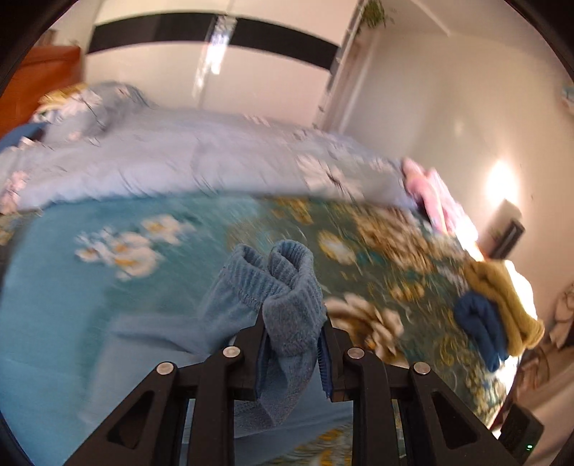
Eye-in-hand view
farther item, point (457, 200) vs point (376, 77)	point (376, 77)
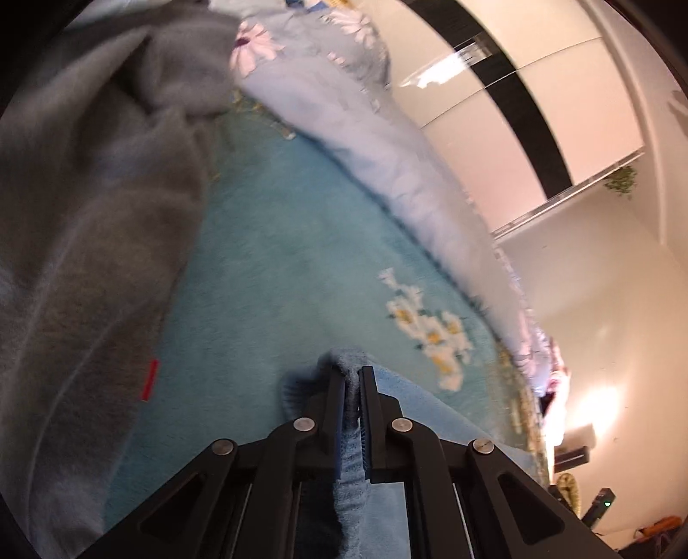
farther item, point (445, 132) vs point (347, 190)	point (445, 132)
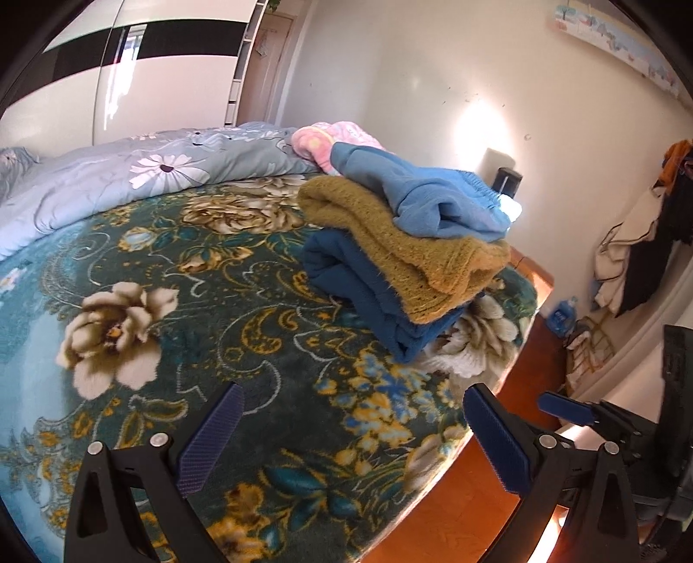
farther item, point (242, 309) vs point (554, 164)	point (554, 164)
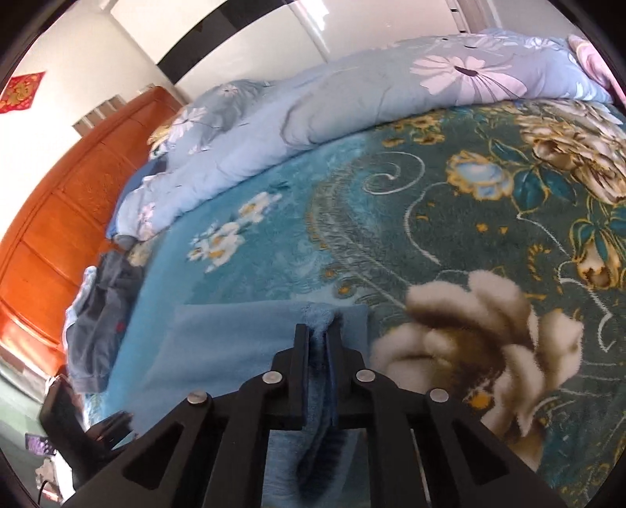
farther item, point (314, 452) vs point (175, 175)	point (175, 175)
